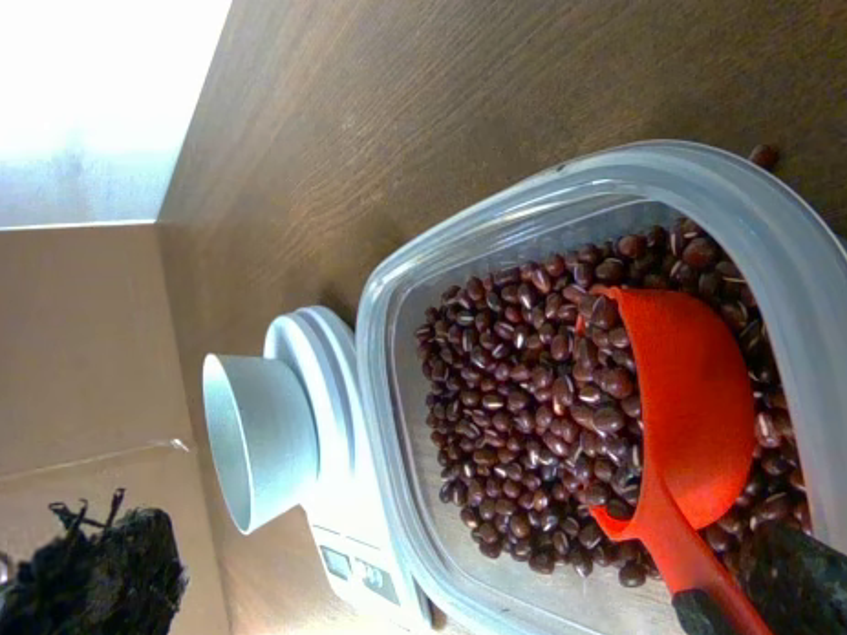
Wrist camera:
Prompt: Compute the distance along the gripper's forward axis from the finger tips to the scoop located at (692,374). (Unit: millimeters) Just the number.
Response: 35

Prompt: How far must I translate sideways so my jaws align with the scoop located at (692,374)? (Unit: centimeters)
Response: right: 4.5

